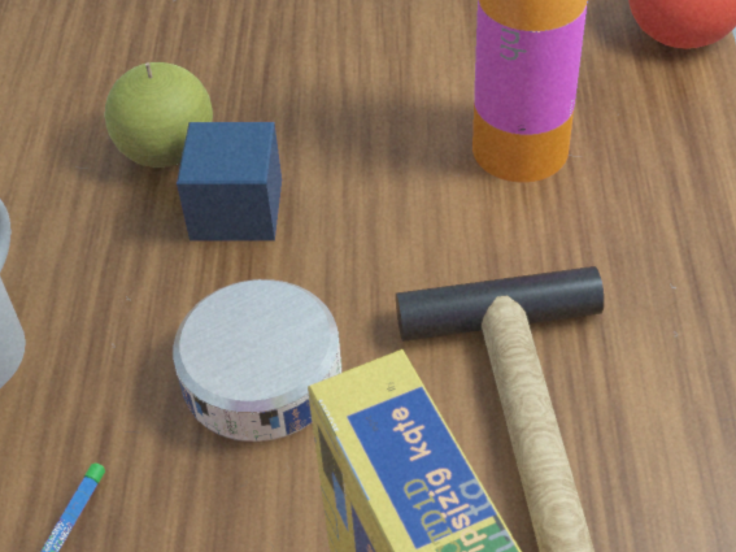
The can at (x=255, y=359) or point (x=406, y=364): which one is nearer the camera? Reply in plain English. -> Point (x=406, y=364) is nearer the lens.
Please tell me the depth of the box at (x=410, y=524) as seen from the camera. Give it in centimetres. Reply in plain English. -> It's 37.8 centimeters away.
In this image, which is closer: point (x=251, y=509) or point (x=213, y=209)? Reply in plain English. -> Point (x=251, y=509) is closer to the camera.
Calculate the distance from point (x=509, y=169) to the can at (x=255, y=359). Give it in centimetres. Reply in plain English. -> Straight line: 21.1 centimeters.
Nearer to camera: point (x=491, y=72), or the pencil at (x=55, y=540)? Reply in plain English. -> That's the pencil at (x=55, y=540).
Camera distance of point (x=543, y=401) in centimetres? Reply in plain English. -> I'd estimate 59.5 centimeters.
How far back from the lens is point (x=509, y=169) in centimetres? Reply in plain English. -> It's roughly 72.0 centimeters from the lens.
